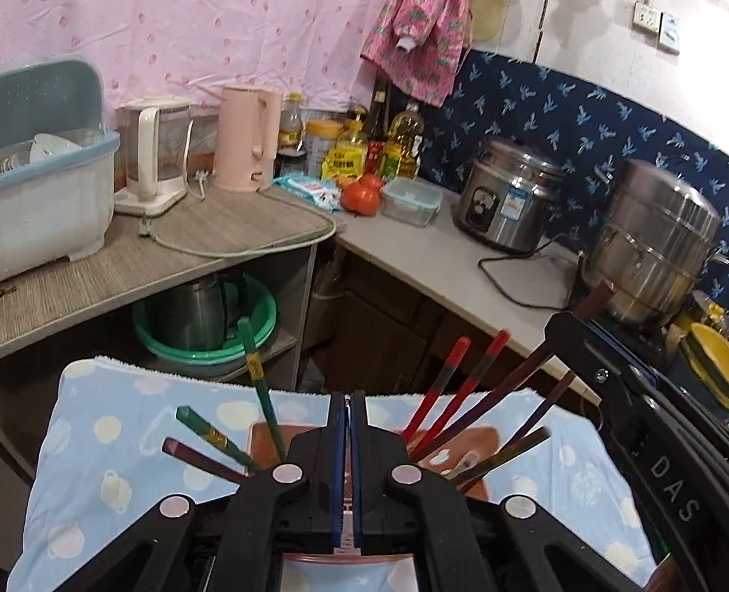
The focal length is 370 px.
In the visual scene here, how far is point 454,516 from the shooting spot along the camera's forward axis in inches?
2.45

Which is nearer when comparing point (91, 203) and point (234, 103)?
point (91, 203)

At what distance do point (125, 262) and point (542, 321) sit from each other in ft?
2.45

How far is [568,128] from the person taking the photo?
0.86 m

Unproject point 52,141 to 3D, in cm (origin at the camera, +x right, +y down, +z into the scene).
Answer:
(-52.8, -27.2, 41.3)

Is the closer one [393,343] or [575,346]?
[575,346]

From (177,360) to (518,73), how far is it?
1.19 m

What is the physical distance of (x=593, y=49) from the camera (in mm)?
785

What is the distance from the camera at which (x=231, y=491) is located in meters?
0.30

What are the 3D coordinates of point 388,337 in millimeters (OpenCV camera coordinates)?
(61, 104, 930)

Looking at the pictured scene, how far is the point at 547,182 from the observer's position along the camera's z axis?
0.78 meters

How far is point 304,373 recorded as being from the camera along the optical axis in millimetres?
1174

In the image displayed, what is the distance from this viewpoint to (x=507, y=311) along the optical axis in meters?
0.66

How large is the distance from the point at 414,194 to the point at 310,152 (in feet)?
1.01

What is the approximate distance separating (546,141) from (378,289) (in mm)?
682

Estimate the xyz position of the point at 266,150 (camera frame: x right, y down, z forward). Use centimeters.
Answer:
(-21.3, -32.2, 74.4)

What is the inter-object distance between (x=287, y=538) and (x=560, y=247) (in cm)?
121.5

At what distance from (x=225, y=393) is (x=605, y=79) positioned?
50.22 inches

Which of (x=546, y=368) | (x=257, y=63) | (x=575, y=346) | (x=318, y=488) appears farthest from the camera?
(x=257, y=63)

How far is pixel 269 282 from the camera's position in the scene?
35.47 inches

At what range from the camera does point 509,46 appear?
0.95 metres

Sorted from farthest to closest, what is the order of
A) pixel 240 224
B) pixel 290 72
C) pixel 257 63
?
pixel 290 72, pixel 257 63, pixel 240 224

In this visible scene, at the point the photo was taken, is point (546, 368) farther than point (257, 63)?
No
